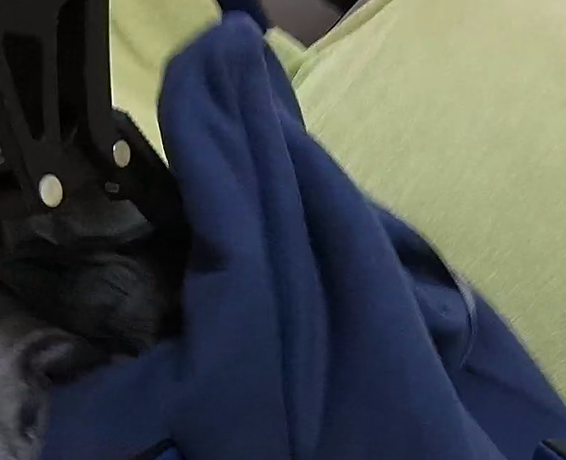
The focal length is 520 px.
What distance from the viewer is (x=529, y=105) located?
285 millimetres

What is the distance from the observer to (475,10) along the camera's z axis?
40.9cm

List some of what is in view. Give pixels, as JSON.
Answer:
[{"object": "garment", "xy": [305, 321]}]

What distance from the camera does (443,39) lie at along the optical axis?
16.06 inches

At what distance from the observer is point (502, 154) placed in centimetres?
27.4

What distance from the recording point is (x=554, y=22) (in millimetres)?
327

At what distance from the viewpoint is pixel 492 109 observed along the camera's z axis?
12.11 inches

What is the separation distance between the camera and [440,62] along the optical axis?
1.260 feet
